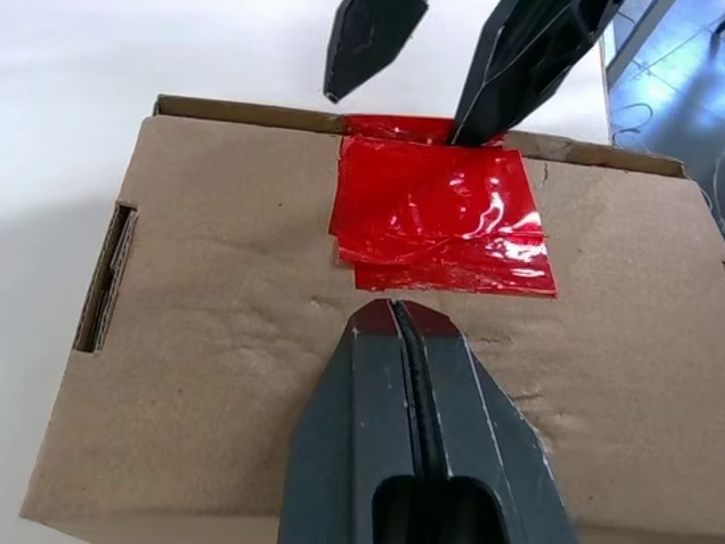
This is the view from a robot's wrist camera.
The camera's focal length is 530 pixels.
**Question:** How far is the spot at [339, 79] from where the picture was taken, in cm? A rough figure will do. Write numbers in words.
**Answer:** sixteen centimetres

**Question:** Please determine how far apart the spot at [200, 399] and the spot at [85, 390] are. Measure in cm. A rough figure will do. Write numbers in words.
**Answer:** two centimetres

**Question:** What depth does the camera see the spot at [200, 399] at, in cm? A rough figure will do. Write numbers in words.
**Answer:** nine centimetres

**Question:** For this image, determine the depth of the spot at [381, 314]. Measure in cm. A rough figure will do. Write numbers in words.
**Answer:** nine centimetres

